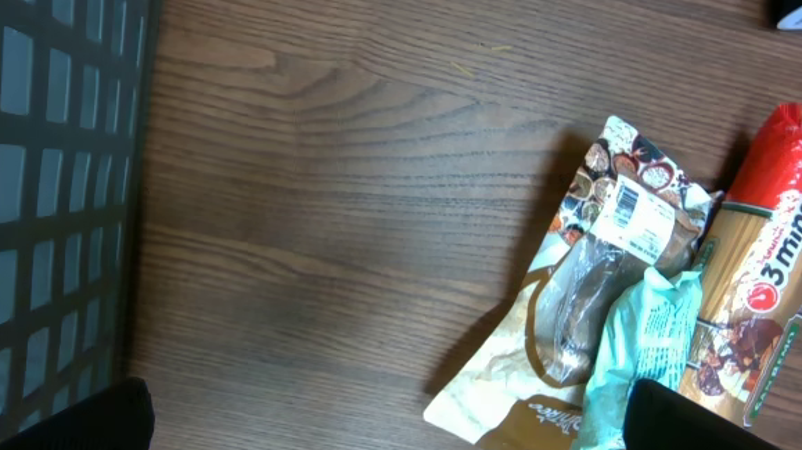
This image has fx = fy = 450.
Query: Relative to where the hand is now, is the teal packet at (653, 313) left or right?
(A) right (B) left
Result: A
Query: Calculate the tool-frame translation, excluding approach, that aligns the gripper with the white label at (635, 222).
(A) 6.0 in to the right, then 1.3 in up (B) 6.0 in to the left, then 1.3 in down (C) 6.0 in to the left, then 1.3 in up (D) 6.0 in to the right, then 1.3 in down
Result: D
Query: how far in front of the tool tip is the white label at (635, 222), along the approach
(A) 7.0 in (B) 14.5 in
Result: A
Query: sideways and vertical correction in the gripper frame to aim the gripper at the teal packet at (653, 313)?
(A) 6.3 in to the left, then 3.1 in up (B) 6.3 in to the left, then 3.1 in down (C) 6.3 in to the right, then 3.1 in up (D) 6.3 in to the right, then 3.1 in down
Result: D
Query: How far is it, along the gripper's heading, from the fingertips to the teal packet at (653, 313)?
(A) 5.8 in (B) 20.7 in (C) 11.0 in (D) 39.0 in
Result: A
